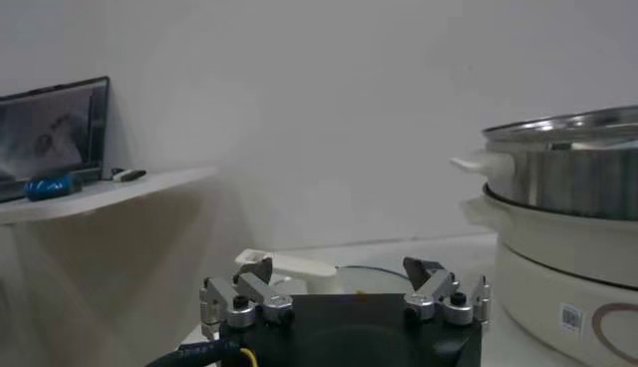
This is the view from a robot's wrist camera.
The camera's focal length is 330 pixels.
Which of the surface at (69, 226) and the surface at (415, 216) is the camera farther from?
The surface at (69, 226)
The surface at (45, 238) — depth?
879 mm
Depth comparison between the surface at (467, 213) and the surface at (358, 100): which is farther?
The surface at (358, 100)
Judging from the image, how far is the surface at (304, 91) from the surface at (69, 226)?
722 mm
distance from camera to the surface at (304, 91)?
681 mm
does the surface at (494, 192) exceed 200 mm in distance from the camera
Yes
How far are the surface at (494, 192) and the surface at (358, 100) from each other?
374 mm
